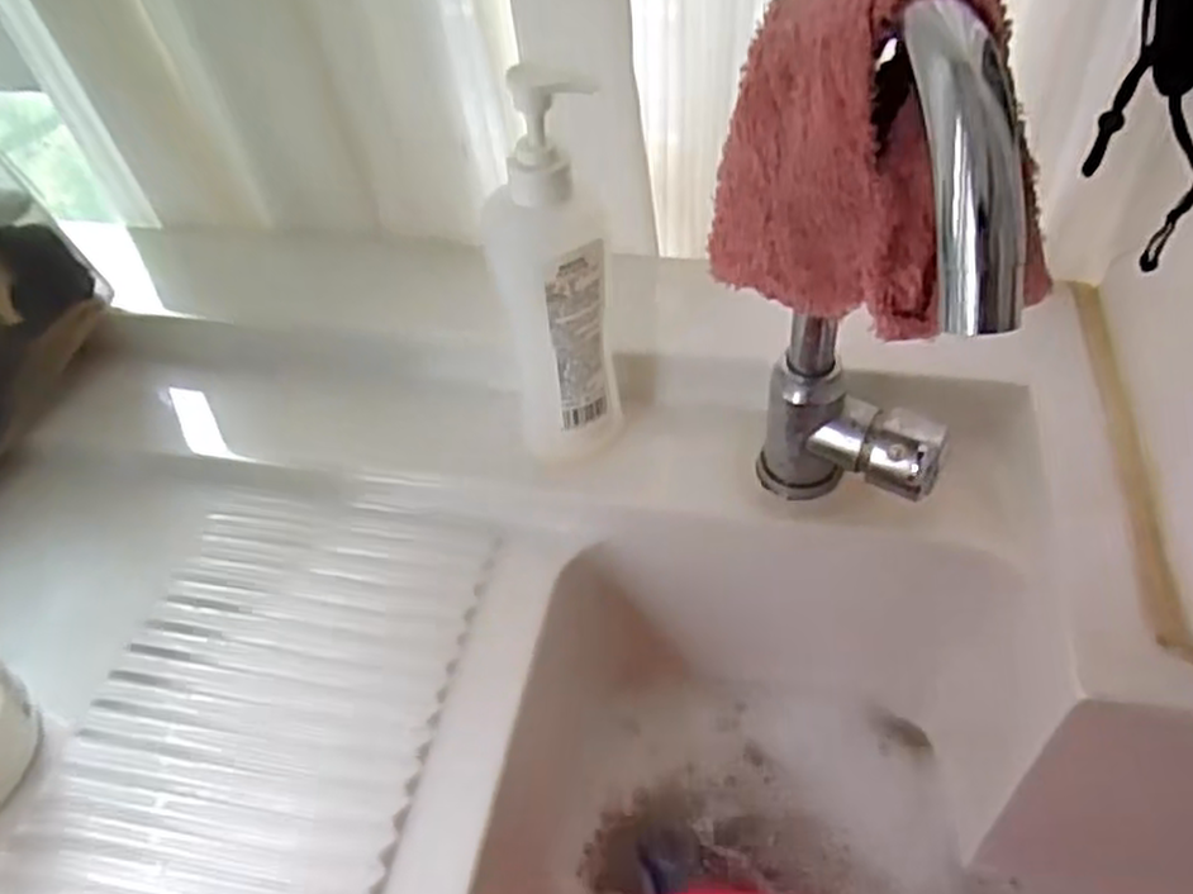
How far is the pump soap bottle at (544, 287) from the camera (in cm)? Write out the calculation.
Opposite edges: (528, 63), (559, 462)
Real size: about 20.8 cm
Apparent size = sqrt((559 - 528)^2 + (462 - 63)^2) = 400 px
Focal length: about 940 px
Depth = focal length * real size / apparent size = 940 * 20.8 / 400 = 48.9 cm
